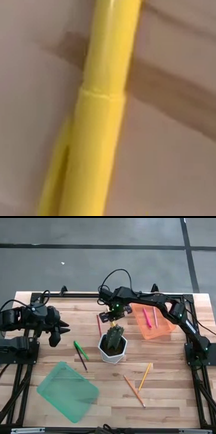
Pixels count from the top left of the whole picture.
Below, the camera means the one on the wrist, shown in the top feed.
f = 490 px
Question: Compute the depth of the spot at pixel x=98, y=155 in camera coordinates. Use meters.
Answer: 0.121m.

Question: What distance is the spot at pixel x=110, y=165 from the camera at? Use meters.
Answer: 0.124m.

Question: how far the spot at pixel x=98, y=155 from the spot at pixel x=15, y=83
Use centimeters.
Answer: 2.9cm.

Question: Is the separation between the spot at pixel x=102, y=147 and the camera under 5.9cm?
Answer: No.

